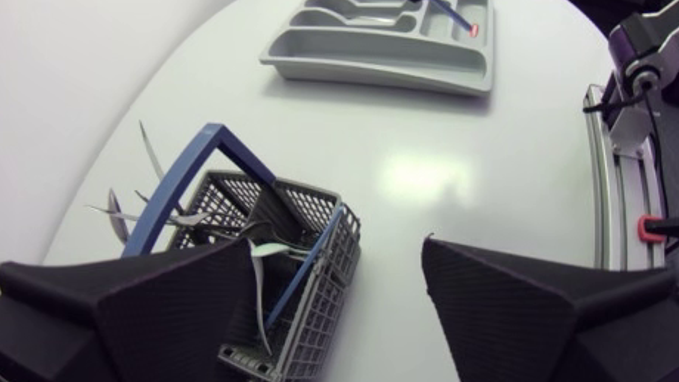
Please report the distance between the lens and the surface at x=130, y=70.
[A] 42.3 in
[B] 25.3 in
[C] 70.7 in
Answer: B
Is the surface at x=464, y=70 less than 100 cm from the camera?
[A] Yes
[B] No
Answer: A
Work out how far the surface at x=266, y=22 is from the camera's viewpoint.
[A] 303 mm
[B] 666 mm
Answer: B
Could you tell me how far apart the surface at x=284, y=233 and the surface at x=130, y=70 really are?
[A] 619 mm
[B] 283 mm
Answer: A
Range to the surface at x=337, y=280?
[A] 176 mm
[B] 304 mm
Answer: B
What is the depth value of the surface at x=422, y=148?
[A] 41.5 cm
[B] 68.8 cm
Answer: A
